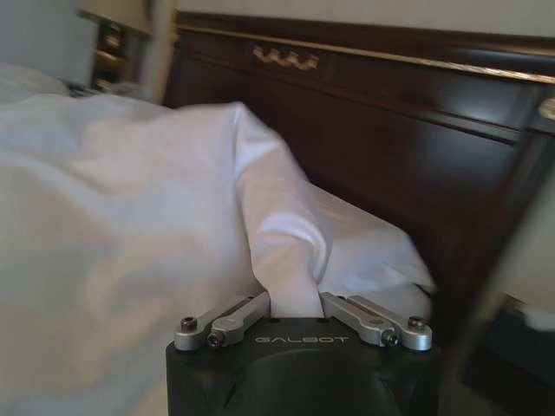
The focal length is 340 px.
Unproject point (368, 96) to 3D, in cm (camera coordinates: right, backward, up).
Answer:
(26.5, -94.2, 31.6)

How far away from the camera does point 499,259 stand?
735 millimetres

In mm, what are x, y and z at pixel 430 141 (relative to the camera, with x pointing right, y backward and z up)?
(387, -835, 169)

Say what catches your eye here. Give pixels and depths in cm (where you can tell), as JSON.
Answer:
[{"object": "headboard", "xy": [364, 130], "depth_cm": 95.5}, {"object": "duvet", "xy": [130, 216]}]

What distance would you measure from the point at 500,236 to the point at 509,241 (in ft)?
0.081

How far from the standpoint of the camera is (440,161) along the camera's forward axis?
2.674 ft

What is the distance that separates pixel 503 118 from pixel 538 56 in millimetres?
126

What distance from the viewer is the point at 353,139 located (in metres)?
0.976

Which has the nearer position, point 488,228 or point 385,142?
point 488,228

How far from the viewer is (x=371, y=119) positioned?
3.084 ft

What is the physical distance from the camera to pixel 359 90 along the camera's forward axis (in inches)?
37.90

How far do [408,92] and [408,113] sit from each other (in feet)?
0.180

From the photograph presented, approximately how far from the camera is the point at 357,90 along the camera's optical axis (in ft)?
3.165

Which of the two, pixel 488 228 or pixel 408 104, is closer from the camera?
pixel 488 228

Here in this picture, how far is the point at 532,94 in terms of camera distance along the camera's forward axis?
69.0cm

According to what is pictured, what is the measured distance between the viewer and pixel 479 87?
0.764m

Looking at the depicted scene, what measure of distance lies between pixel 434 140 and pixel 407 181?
0.117 metres
